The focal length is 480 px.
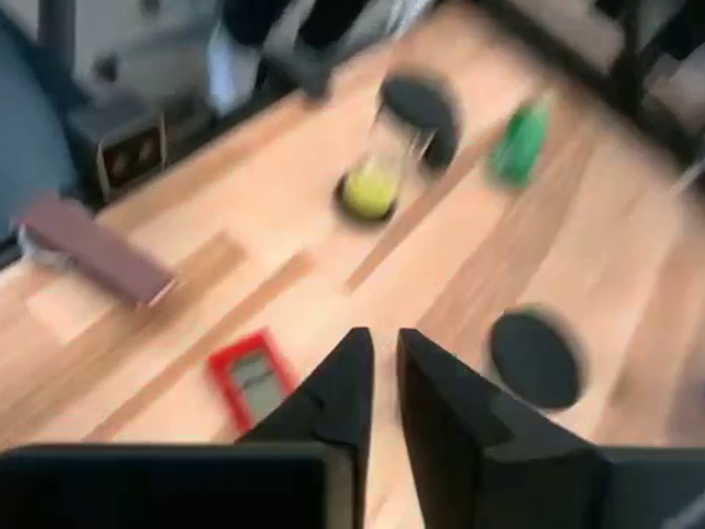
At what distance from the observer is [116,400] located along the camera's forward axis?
9.17 inches

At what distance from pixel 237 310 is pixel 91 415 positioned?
0.09 metres

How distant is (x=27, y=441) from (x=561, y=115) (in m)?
0.51

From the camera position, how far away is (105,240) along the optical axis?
24.7 cm

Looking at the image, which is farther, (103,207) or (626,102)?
(626,102)

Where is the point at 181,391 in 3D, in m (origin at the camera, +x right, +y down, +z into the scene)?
(-0.089, 0.066, 0.244)

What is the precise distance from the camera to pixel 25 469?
0.04 metres

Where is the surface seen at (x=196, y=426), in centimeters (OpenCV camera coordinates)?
(-7.9, 8.2, 23.8)

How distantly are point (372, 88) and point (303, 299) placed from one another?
21.5 centimetres

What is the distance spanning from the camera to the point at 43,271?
252mm

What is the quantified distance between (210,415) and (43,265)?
0.404 feet

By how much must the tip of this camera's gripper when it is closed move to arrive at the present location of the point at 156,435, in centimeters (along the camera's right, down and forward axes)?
(-10.4, 6.5, 12.1)

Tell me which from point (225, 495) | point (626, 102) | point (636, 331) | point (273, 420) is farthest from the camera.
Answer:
point (626, 102)

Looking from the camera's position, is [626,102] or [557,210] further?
[626,102]

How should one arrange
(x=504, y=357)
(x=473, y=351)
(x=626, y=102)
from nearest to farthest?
(x=504, y=357), (x=473, y=351), (x=626, y=102)

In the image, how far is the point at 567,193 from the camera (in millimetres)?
426

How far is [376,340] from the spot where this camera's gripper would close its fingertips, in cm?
18.8

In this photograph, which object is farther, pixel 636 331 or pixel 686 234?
pixel 686 234

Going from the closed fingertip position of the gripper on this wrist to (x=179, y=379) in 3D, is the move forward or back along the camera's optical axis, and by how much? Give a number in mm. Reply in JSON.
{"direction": "forward", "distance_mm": 138}

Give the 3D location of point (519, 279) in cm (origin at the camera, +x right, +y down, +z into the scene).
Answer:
(12.3, 1.2, 35.7)

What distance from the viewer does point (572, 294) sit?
1.202 ft

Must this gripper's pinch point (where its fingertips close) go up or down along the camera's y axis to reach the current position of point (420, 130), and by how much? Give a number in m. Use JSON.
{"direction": "up", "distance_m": 0.093}

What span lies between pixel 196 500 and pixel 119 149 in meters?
0.26

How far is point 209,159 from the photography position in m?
0.32

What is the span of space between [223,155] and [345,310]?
13.8 cm

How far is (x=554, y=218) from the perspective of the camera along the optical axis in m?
0.40

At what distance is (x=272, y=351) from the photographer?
257 millimetres
